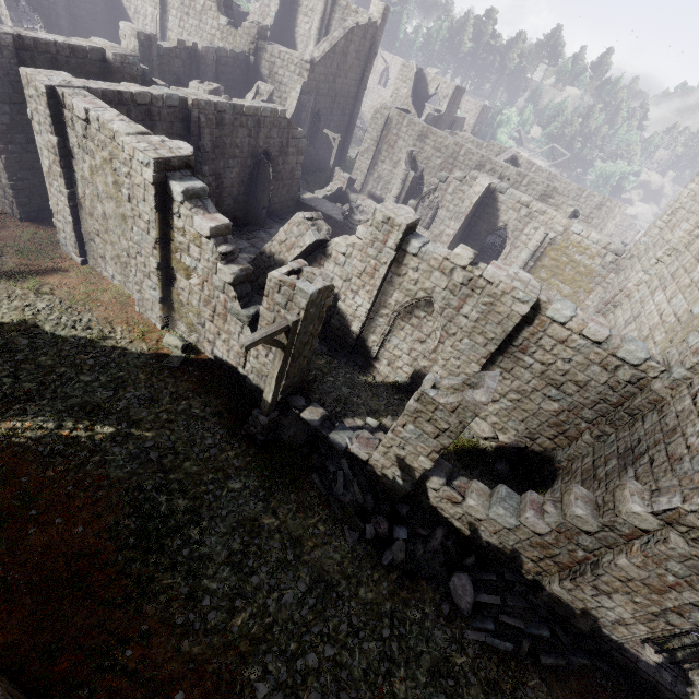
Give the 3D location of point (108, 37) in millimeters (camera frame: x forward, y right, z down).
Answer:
(30234, -20833, -26975)

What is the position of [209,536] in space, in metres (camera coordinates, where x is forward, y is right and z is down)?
(8.34, -3.35, 4.47)

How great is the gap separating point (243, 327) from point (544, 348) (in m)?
9.61

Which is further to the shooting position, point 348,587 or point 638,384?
point 638,384

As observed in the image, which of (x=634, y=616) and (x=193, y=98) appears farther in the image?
(x=193, y=98)

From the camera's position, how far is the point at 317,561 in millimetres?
8711

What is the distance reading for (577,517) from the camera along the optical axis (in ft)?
25.0

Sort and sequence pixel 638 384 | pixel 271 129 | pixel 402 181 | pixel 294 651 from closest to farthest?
1. pixel 294 651
2. pixel 638 384
3. pixel 271 129
4. pixel 402 181

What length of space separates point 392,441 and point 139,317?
10193 mm

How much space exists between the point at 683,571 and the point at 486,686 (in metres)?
4.89

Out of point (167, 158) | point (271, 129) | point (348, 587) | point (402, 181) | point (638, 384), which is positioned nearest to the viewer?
point (348, 587)

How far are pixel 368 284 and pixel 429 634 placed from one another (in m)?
10.5

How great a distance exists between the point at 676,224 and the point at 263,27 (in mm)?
29852

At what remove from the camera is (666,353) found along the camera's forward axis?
11.2 meters

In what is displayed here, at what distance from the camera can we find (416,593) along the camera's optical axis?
892cm

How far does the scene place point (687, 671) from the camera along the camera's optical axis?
341 inches

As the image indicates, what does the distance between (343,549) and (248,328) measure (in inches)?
265

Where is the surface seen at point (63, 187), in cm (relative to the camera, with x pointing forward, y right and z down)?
(1188, -971, -551)

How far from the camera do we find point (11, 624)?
6.29 m

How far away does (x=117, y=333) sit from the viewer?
39.0ft

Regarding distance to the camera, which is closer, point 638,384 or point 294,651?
point 294,651

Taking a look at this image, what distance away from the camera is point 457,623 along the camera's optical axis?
872cm

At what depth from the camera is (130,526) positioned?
7961 mm
